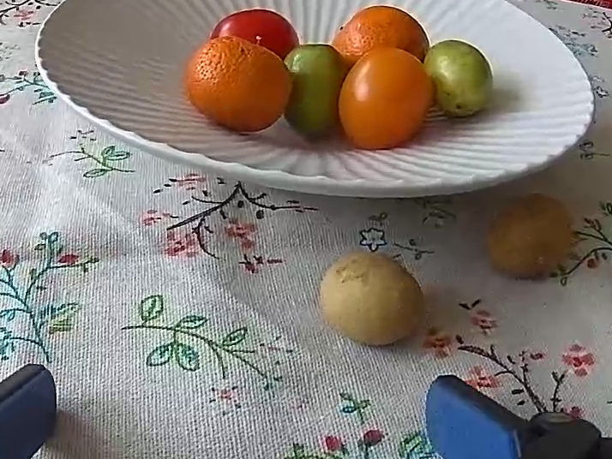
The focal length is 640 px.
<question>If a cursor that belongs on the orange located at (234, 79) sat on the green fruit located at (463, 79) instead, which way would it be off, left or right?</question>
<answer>right</answer>
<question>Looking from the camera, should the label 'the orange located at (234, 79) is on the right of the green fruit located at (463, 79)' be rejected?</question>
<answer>yes</answer>
